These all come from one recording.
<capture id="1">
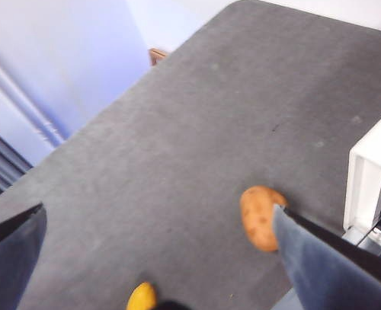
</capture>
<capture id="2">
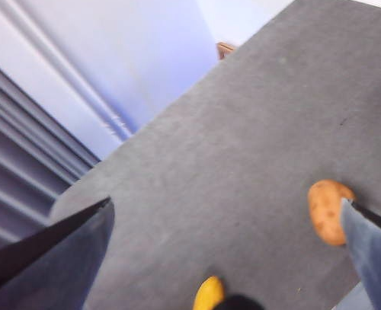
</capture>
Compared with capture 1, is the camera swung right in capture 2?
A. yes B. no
B.
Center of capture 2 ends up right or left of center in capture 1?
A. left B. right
A.
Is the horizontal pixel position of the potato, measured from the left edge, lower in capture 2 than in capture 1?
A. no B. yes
A.
